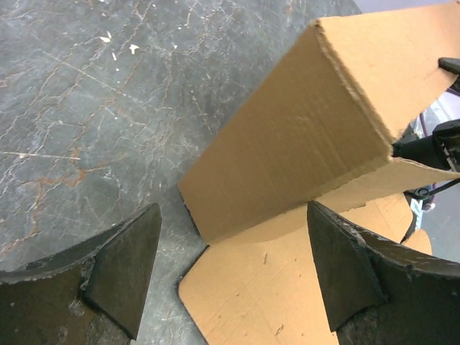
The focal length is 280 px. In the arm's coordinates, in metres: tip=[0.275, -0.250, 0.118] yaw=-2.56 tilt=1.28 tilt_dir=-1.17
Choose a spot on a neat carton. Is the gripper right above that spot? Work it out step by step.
Neat carton: pixel (312, 136)
Spot straight below the gripper: (165, 233)
Offset right in the image: about 0.012 m
Offset up in the image: about 0.024 m
Image right, in the arm's axes = (cos(yaw), sin(yaw)) = (cos(-2.56), sin(-2.56)) = (-0.836, -0.549)
Image up, in the arm's axes = (-sin(yaw), cos(yaw)) = (0.549, -0.836)
Move = offset right * image right + offset up * image up = 0.012 * (-0.836, -0.549) + 0.024 * (0.549, -0.836) = (0.003, -0.027) m
Target = tip + move = (0.275, -0.250) + (0.003, -0.027) = (0.278, -0.277) m
Distance to move = sqrt(0.003^2 + (-0.027)^2) = 0.027 m
Lined up (within 0.02 m)? 0.027 >= 0.02, so no
